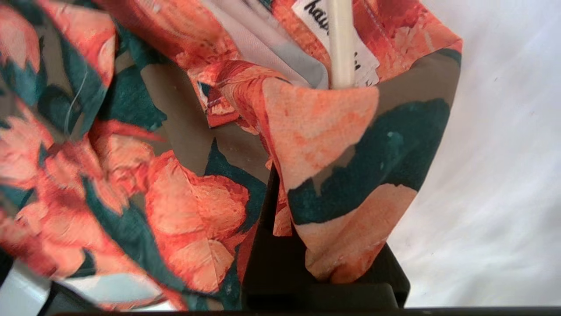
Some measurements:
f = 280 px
Between the spot at (30,68) and the spot at (421,296), what's the distance?
Options: 267 mm | 584 mm | 122 mm | 1277 mm
267 mm
Looking at this photo, is the spot at (55,92) farther from the camera than the spot at (421,296)?
Options: Yes | No
No
What distance separates the spot at (471,156) from the camera?
Options: 139 mm | 73 mm
139 mm
distance camera the spot at (431,277)
Options: 172 mm | 111 mm
172 mm
please estimate depth for the spot at (535,288)
Options: 442 mm | 748 mm | 261 mm | 154 mm
154 mm
